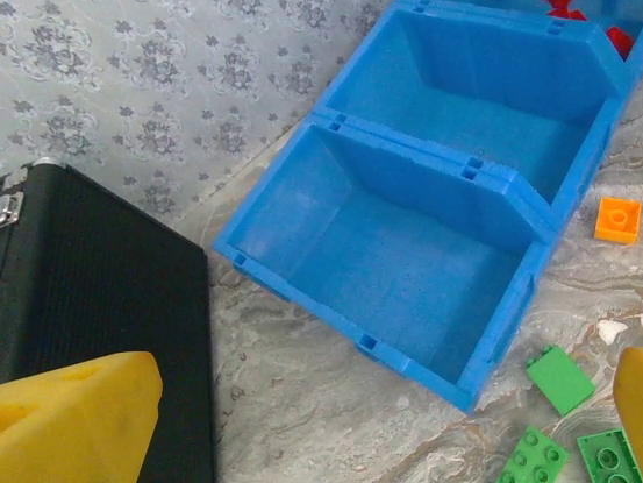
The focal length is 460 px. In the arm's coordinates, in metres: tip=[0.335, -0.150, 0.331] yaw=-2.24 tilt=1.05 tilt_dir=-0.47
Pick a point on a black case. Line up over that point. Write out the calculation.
Black case: at (99, 282)
Spot straight below the gripper: (514, 460)
Gap right in the image ≈ -0.284 m
Gap up in the image ≈ 0.117 m
Image right, in the arm's axes = (cos(yaw), sin(yaw)) = (cos(-2.24), sin(-2.24)) = (-0.620, -0.784)
Image up, in the arm's axes = (-sin(yaw), cos(yaw)) = (0.784, -0.620)
Move = gap right · image right + gap up · image up = -0.284 · (-0.620, -0.784) + 0.117 · (0.784, -0.620) = (0.268, 0.150) m
New position = tip + move = (0.335, -0.150) + (0.268, 0.150) = (0.603, 0.000) m
Distance to move = √(0.268² + 0.150²) = 0.307 m
Lined up before moving (within 0.02 m)? 0.307 ≥ 0.02, so no
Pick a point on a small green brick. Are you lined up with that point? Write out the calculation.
Small green brick: at (556, 375)
Spot straight below the gripper: (514, 460)
Gap right in the image ≈ 0.038 m
Gap up in the image ≈ 0.053 m
Image right, in the arm's axes = (cos(yaw), sin(yaw)) = (cos(-2.24), sin(-2.24)) = (-0.620, -0.784)
Image up, in the arm's axes = (-sin(yaw), cos(yaw)) = (0.784, -0.620)
Move = gap right · image right + gap up · image up = 0.038 · (-0.620, -0.784) + 0.053 · (0.784, -0.620) = (0.018, -0.063) m
New position = tip + move = (0.335, -0.150) + (0.018, -0.063) = (0.353, -0.213) m
Distance to move = √(0.018² + (-0.063)²) = 0.066 m
Lined up (within 0.02 m)? 0.066 ≥ 0.02, so no
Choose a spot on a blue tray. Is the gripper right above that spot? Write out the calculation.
Blue tray: at (409, 215)
Spot straight below the gripper: (514, 460)
Gap right in the image ≈ -0.073 m
Gap up in the image ≈ 0.223 m
Image right, in the arm's axes = (cos(yaw), sin(yaw)) = (cos(-2.24), sin(-2.24)) = (-0.620, -0.784)
Image up, in the arm's axes = (-sin(yaw), cos(yaw)) = (0.784, -0.620)
Move = gap right · image right + gap up · image up = -0.073 · (-0.620, -0.784) + 0.223 · (0.784, -0.620) = (0.220, -0.081) m
New position = tip + move = (0.335, -0.150) + (0.220, -0.081) = (0.555, -0.231) m
Distance to move = √(0.220² + (-0.081)²) = 0.234 m
Lined up (within 0.02 m)? 0.234 ≥ 0.02, so no
